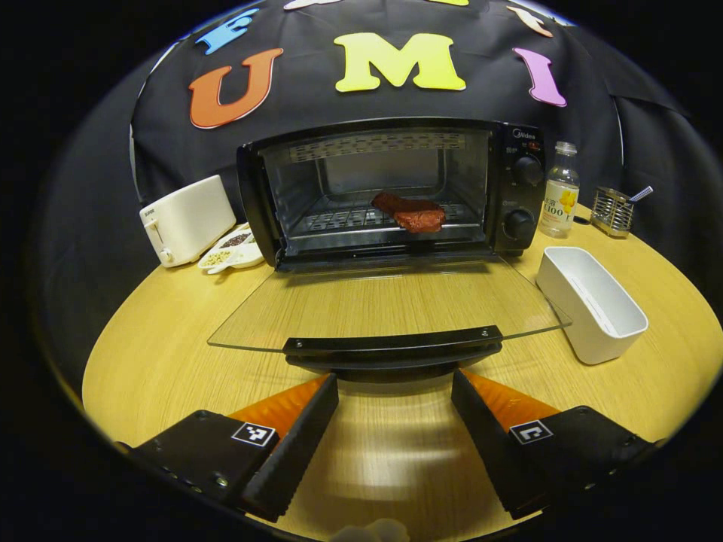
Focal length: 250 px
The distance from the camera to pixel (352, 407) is 14.2 centimeters.
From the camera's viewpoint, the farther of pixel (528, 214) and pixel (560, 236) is pixel (560, 236).
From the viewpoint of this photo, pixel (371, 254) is 26.4 centimeters away.
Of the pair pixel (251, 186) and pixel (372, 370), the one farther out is pixel (251, 186).
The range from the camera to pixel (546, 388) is 11.6 centimeters.
